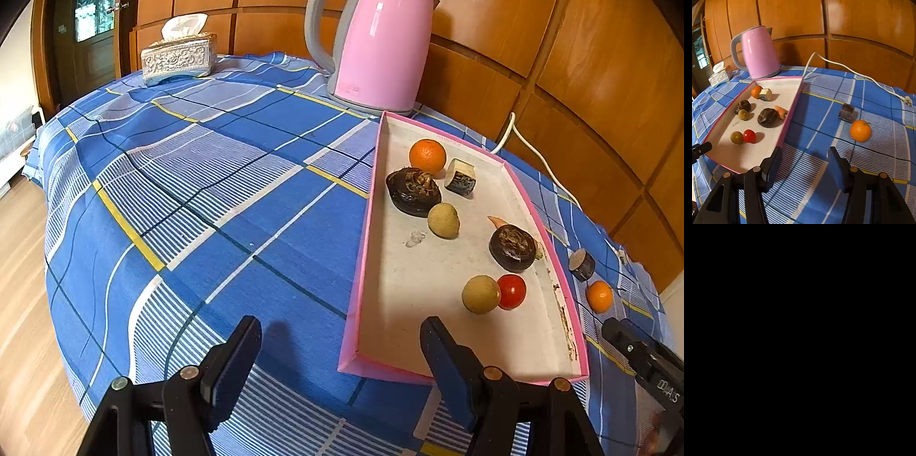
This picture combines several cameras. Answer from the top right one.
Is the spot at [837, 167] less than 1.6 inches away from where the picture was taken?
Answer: No.
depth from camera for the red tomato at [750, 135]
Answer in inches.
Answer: It's 6.7 inches away.
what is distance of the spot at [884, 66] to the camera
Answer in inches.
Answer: Estimated at 12.0 inches.
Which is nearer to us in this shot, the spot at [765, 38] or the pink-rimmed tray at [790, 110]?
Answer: Pretty sure it's the pink-rimmed tray at [790, 110].
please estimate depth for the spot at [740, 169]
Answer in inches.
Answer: About 5.5 inches.
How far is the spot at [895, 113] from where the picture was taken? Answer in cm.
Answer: That's 21.1 centimeters.
